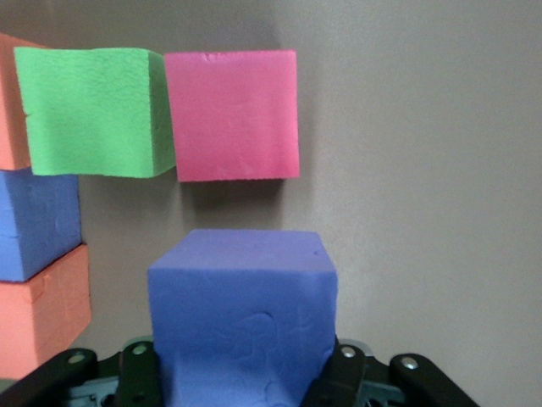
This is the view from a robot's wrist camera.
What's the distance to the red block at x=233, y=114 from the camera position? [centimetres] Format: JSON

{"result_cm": 15.1}

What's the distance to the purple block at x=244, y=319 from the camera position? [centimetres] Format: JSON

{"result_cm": 10.2}

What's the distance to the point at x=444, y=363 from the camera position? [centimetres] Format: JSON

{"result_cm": 25.8}

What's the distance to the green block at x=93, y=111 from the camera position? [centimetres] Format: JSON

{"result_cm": 15.0}

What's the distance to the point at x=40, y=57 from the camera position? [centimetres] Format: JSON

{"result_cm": 14.4}

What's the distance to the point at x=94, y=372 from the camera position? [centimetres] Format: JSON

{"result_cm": 10.6}

